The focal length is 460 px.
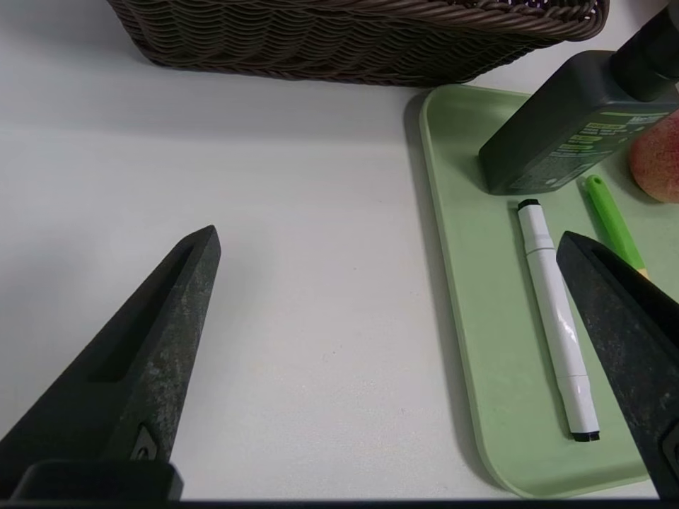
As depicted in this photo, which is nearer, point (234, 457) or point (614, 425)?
point (234, 457)

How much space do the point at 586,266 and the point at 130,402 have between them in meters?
0.10

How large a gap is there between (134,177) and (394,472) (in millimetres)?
210

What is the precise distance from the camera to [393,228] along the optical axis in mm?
284

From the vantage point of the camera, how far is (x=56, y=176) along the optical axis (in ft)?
0.79

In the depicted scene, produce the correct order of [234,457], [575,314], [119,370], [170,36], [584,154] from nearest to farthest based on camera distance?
[119,370], [234,457], [170,36], [584,154], [575,314]

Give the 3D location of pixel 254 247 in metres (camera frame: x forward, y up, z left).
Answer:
(0.256, 0.004, 0.047)

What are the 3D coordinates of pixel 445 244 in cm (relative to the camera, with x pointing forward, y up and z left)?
(27.5, 0.6, -6.5)

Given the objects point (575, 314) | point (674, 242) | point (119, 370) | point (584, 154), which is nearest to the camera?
point (119, 370)

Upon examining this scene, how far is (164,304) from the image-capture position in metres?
0.09

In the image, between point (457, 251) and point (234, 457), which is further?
point (457, 251)

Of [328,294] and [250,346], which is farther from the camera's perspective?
[328,294]

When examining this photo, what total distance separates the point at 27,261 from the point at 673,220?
442 millimetres

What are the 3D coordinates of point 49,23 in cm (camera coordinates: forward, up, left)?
(27.0, 13.6, 17.0)

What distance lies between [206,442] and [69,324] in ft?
0.28

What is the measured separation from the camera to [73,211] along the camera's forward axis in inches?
9.33

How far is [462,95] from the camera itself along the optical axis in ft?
1.08

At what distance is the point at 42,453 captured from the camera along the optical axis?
0.06 m

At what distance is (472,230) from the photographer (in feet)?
0.97

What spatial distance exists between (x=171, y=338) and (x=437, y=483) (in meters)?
0.20

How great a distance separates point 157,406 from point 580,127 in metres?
0.24

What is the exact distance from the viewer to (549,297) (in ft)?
0.92

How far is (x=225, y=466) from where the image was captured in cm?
21.5
